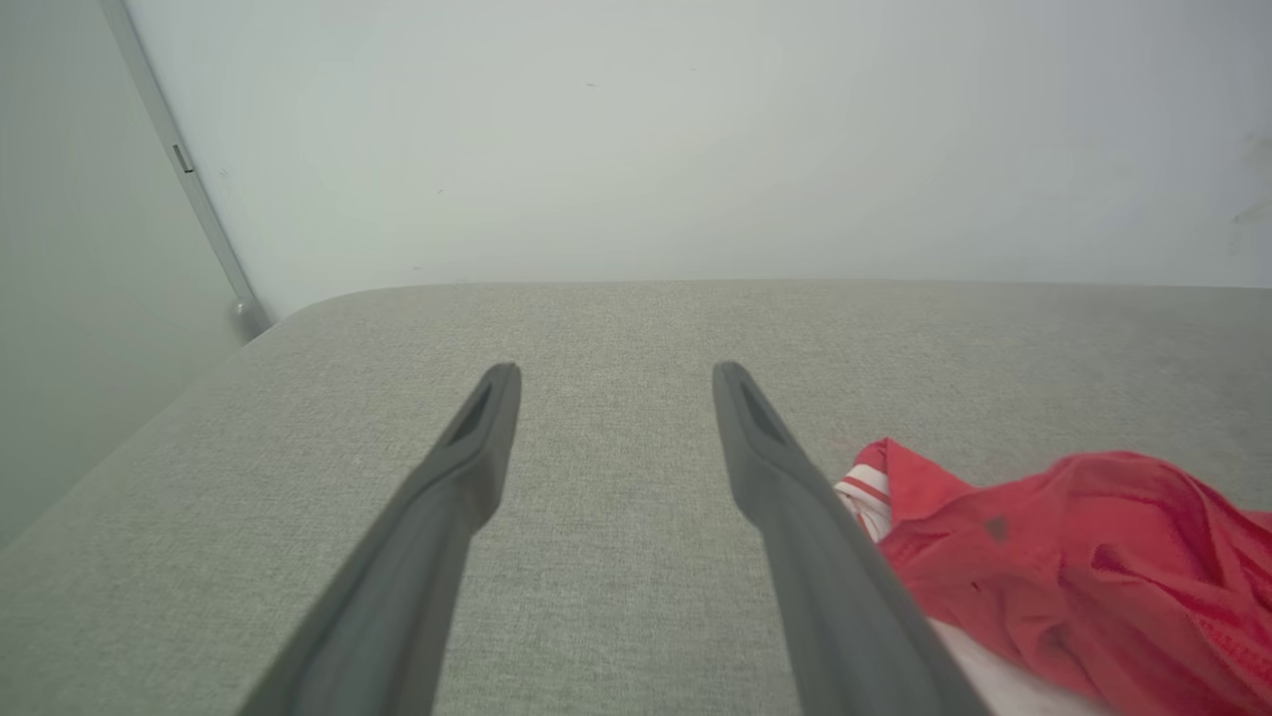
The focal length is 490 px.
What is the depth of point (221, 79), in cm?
58.4
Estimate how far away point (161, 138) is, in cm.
59.4
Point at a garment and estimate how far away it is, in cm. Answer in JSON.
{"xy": [1093, 563], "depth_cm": 13.6}
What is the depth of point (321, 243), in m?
0.70
